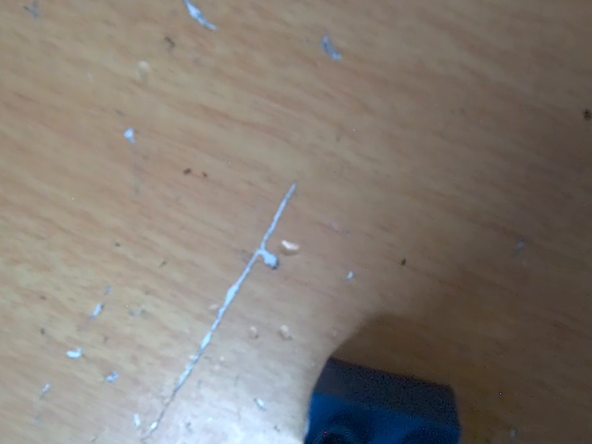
[request] camera to the spot at pixel <154, 49> distance pls
[reply] The spot at pixel <154, 49> is at a depth of 4 in.
[request] Find the distance between the spot at pixel <433, 65> and the spot at pixel <525, 332>.
[reply] Straight-line distance, the spot at pixel <433, 65> to the spot at pixel <525, 332>: 2 in.
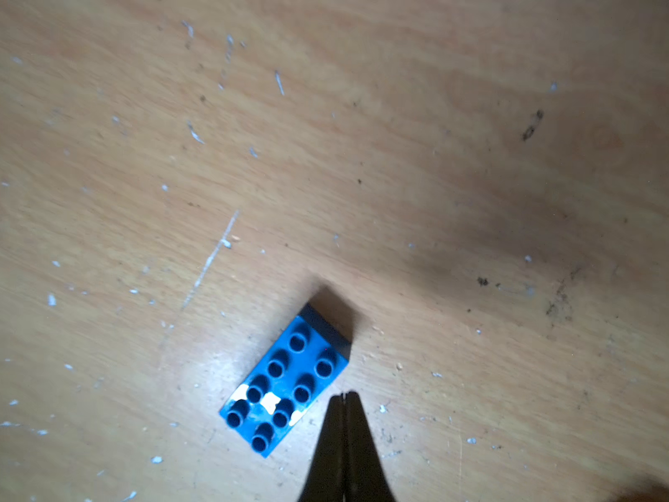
[request] camera to the spot at pixel <312, 285> distance pls
[reply] The spot at pixel <312, 285> is at a depth of 6 in.
[request] Find the distance between the spot at pixel <312, 285> and the spot at pixel <168, 256>.
[reply] Straight-line distance, the spot at pixel <312, 285> to the spot at pixel <168, 256>: 3 in.
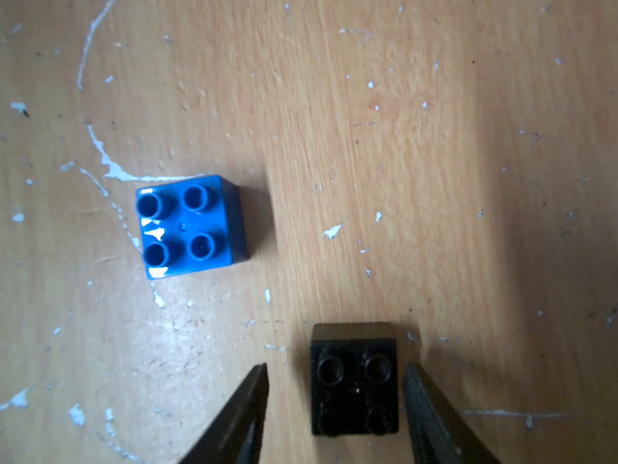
[request] camera to the spot at pixel <335, 411> distance pls
[reply] The spot at pixel <335, 411> is at a depth of 4 in.
[request] Find the distance between the spot at pixel <327, 185> and the spot at pixel <475, 323>.
[reply] Straight-line distance, the spot at pixel <327, 185> to the spot at pixel <475, 323>: 3 in.
